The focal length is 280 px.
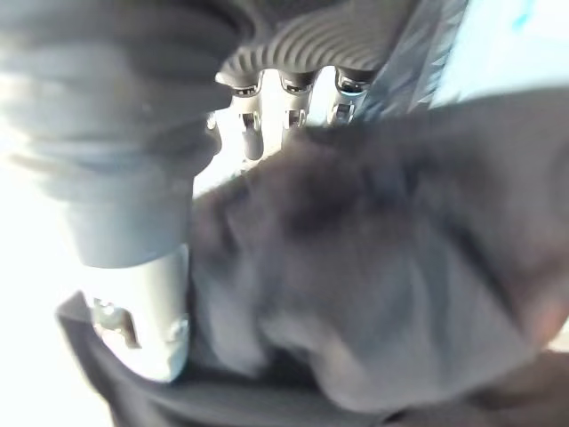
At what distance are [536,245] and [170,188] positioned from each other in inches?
4.16

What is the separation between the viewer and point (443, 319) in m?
0.080

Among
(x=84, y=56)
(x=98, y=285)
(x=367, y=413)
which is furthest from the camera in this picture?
(x=367, y=413)

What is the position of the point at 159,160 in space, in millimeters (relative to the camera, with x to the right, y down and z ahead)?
(-20, -12, 49)

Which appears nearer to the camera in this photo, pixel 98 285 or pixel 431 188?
pixel 98 285

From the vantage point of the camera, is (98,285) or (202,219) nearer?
(98,285)

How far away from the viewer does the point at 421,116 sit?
92 millimetres

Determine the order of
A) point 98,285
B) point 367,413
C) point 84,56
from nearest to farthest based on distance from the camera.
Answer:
point 84,56, point 98,285, point 367,413

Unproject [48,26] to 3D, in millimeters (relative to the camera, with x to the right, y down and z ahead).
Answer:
(-27, -24, 33)

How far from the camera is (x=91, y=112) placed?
40 millimetres

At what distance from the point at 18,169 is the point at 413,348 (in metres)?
0.096

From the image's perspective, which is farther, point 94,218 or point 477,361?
point 477,361

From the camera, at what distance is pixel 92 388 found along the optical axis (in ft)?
0.273

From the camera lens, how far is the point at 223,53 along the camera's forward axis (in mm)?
50

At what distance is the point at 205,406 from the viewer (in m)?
0.076

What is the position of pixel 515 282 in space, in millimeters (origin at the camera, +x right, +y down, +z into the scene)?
(73, 17, 84)

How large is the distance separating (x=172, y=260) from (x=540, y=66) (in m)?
0.295

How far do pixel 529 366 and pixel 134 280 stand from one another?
154 mm

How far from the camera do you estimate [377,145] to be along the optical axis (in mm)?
89

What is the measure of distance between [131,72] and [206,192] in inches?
1.89

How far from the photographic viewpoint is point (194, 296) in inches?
3.04

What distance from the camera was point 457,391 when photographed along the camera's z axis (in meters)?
0.078
